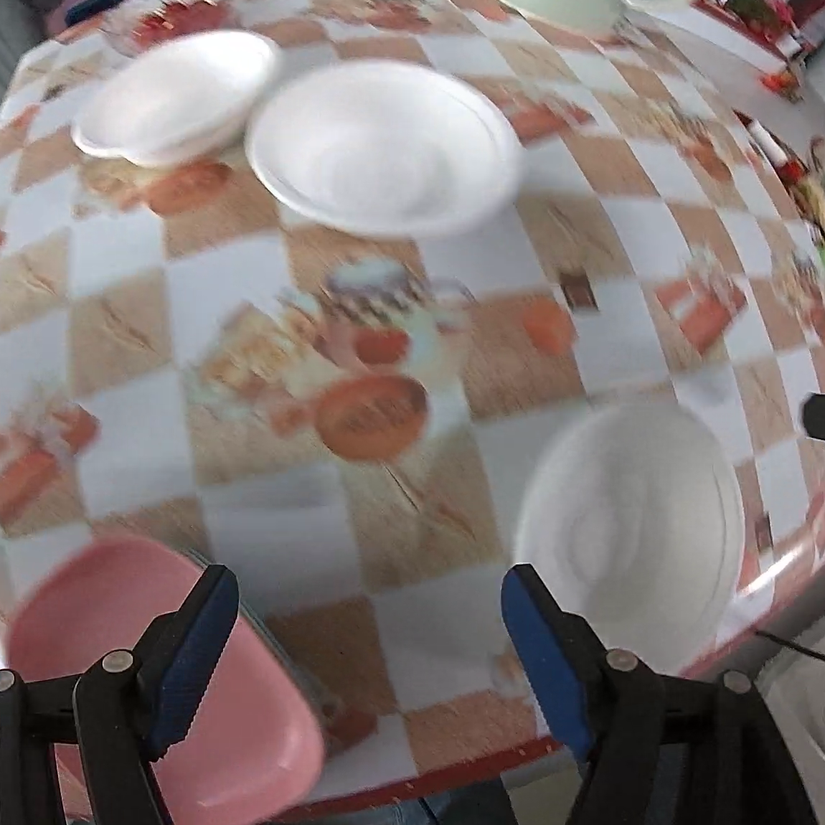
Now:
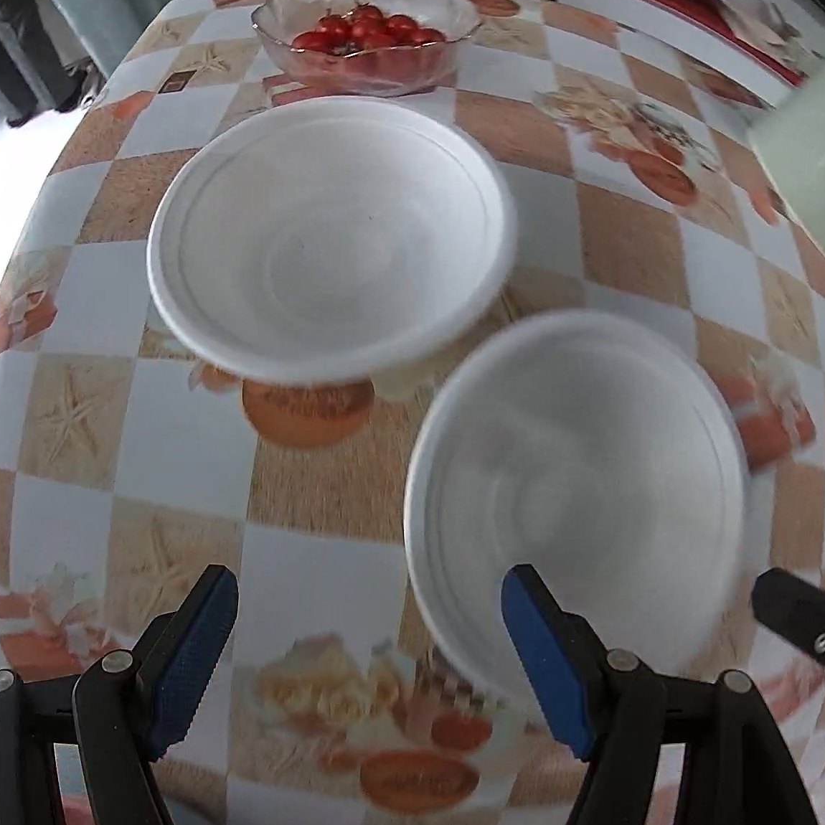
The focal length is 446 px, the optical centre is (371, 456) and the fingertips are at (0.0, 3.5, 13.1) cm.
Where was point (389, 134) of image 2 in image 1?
[202, 50]
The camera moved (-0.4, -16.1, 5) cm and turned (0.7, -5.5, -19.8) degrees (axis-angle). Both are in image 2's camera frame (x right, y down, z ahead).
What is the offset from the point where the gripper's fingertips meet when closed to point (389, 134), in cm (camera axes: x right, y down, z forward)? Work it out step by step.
Same point in image 1: (202, 50)
Lens distortion: too large to triangulate
Depth ≈ 15.0 cm
Right of the camera ≈ 0.8 cm
Down from the camera ≈ -13.4 cm
From the fingertips = (right, down, depth) - fingertips = (0.8, -13.4, 15.0) - (0.0, 3.5, 13.1) = (0.8, -16.9, 1.9) cm
Would the fingertips close on that exact spot? no
